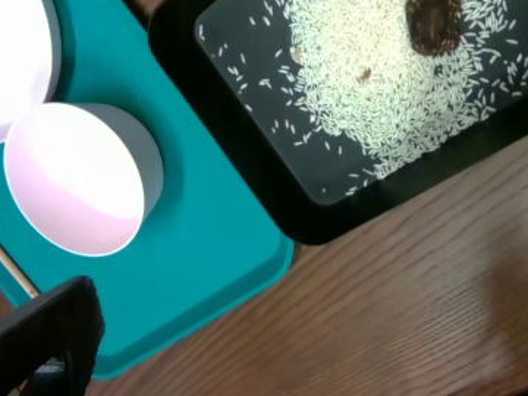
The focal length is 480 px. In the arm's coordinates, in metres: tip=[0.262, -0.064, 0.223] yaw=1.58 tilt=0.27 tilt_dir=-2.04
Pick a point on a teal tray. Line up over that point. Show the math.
Teal tray: at (207, 254)
Where the gripper would land: (411, 80)
Gap right in the image ≈ -0.157 m
Gap up in the image ≈ -0.156 m
Image right, in the arm's axes = (cos(yaw), sin(yaw)) = (cos(1.58), sin(1.58)) = (-0.009, 1.000)
Image up, in the arm's axes = (-sin(yaw), cos(yaw)) = (-1.000, -0.009)
Move = gap right · image right + gap up · image up = -0.157 · (-0.009, 1.000) + (-0.156) · (-1.000, -0.009) = (0.157, -0.156) m
New position = tip + move = (0.262, -0.064) + (0.157, -0.156) = (0.419, -0.220) m
Length of the move = √(0.157² + (-0.156)²) = 0.221 m
Lined up before moving (within 0.02 m)? 0.221 ≥ 0.02, so no
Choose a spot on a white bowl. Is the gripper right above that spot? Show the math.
White bowl: at (84, 167)
Where the gripper would land: (411, 80)
Gap right in the image ≈ -0.258 m
Gap up in the image ≈ -0.086 m
Image right, in the arm's axes = (cos(yaw), sin(yaw)) = (cos(1.58), sin(1.58)) = (-0.009, 1.000)
Image up, in the arm's axes = (-sin(yaw), cos(yaw)) = (-1.000, -0.009)
Move = gap right · image right + gap up · image up = -0.258 · (-0.009, 1.000) + (-0.086) · (-1.000, -0.009) = (0.088, -0.257) m
New position = tip + move = (0.262, -0.064) + (0.088, -0.257) = (0.350, -0.321) m
Length of the move = √(0.088² + (-0.257)²) = 0.272 m
Lined up (within 0.02 m)? 0.272 ≥ 0.02, so no
